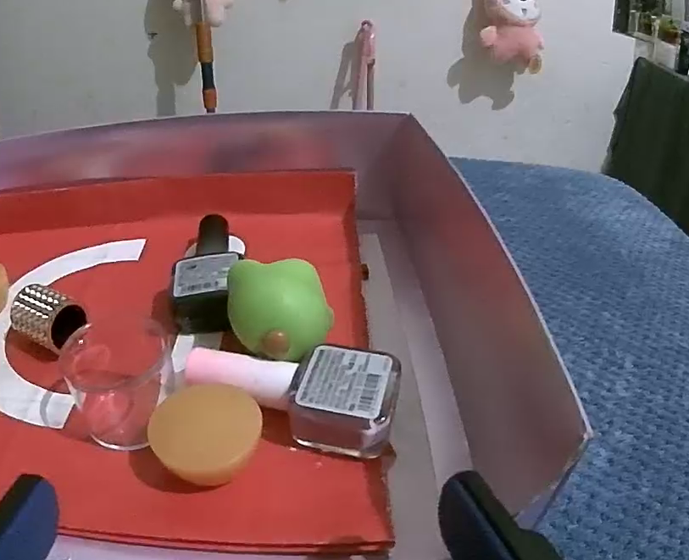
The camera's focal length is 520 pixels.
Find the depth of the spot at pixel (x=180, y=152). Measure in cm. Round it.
28 centimetres or so.
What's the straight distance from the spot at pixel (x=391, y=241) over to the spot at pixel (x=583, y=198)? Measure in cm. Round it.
20 centimetres
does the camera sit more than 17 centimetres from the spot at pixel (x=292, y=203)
Yes
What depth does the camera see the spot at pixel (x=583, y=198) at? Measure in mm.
It's roughly 382 millimetres from the lens.
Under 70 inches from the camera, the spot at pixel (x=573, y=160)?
Yes
